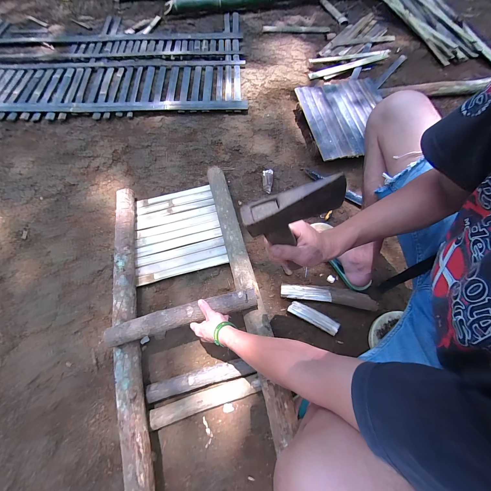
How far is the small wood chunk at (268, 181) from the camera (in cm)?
93.1
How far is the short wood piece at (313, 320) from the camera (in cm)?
70.7
